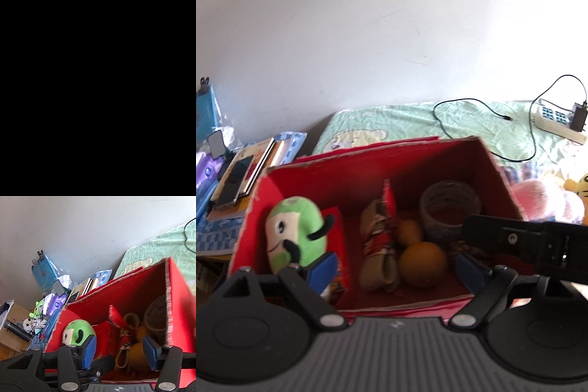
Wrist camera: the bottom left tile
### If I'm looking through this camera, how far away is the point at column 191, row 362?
about 78 mm

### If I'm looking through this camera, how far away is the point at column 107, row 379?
about 306 mm

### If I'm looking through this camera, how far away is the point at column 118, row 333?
about 395 mm

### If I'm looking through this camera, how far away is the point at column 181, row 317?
about 183 mm

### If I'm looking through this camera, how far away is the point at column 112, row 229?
about 667 mm

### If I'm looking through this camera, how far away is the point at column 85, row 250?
about 819 mm

